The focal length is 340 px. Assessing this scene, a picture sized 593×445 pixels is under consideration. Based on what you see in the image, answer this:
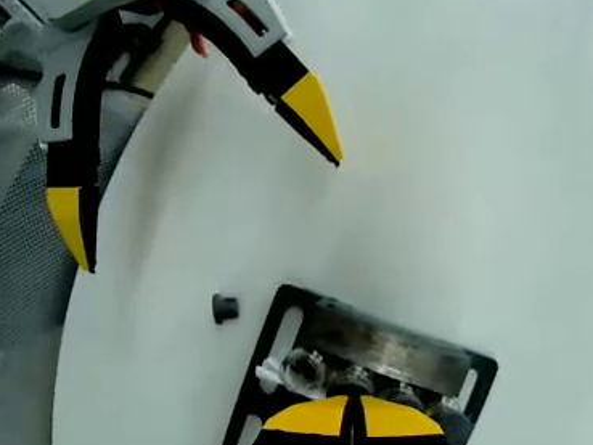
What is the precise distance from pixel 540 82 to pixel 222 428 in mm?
348

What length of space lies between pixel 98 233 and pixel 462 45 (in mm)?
332

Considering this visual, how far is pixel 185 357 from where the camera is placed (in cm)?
21.0

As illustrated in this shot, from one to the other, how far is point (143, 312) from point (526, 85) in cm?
33.5

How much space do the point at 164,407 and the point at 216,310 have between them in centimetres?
9.1

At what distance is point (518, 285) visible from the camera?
0.175 m

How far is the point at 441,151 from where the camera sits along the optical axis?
20.7cm

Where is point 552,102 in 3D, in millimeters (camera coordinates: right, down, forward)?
(194, -98, 198)

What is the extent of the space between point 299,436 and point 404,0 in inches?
12.62

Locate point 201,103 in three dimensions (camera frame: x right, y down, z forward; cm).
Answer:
(-7.8, -9.5, 25.7)

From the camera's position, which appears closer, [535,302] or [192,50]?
[535,302]

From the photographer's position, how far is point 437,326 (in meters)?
0.181

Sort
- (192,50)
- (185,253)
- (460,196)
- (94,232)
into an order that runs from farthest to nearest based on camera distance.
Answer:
1. (192,50)
2. (185,253)
3. (460,196)
4. (94,232)

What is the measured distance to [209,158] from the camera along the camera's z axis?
0.241 metres

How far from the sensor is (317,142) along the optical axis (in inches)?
6.83

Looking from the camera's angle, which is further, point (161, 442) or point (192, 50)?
point (192, 50)

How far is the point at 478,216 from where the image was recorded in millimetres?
191

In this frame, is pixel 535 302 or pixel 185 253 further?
pixel 185 253

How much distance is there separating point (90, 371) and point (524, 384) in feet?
1.047

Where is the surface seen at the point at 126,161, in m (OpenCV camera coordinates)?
(-0.145, -0.052, 0.260)

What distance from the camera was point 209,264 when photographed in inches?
8.71

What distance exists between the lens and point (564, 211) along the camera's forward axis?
0.178 meters

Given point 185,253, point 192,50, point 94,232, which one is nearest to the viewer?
point 94,232
